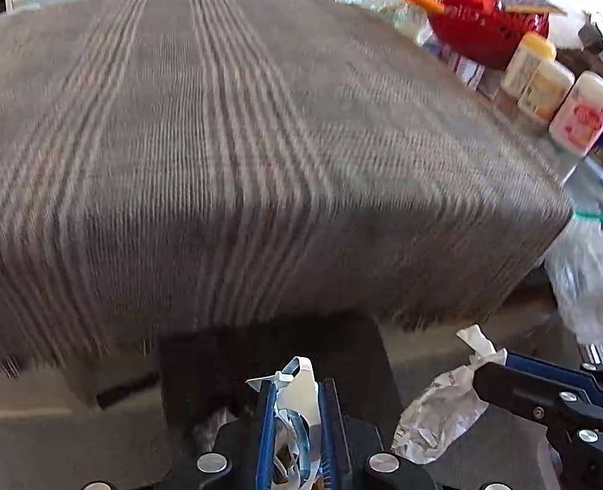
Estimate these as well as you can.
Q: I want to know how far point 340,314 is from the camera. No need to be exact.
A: ~328 mm
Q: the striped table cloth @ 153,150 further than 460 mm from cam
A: No
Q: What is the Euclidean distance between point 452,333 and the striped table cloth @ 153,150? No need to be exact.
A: ~550 mm
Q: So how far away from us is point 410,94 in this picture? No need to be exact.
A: ~311 mm
